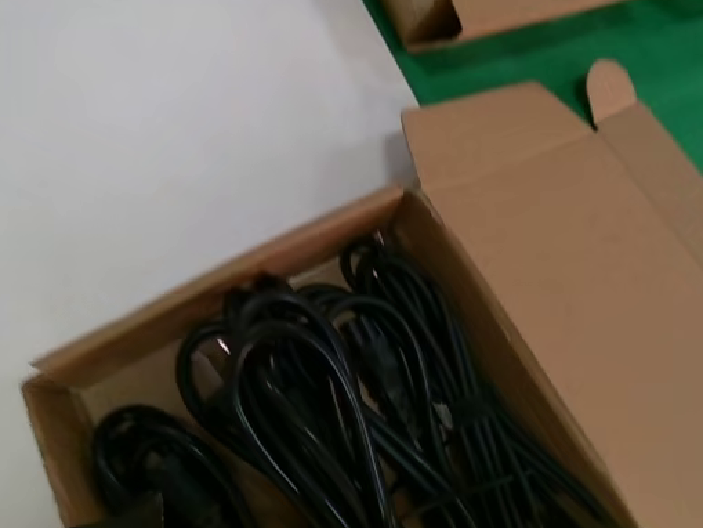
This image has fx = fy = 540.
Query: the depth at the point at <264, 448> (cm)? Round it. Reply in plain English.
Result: The z-distance from the camera to the point at <264, 448> is 23 cm.
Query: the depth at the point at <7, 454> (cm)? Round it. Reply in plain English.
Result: The z-distance from the camera to the point at <7, 454> is 24 cm.
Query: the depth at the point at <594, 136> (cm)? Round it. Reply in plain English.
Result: The z-distance from the camera to the point at <594, 136> is 36 cm.
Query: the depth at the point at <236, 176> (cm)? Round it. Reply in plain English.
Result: The z-distance from the camera to the point at <236, 176> is 30 cm.
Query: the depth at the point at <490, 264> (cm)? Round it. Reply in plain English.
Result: The z-distance from the camera to the point at <490, 264> is 26 cm.
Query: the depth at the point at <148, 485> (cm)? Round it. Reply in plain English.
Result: The z-distance from the camera to the point at <148, 485> is 23 cm.
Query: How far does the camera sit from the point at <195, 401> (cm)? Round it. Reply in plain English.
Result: The point at <195, 401> has a depth from the camera of 25 cm.
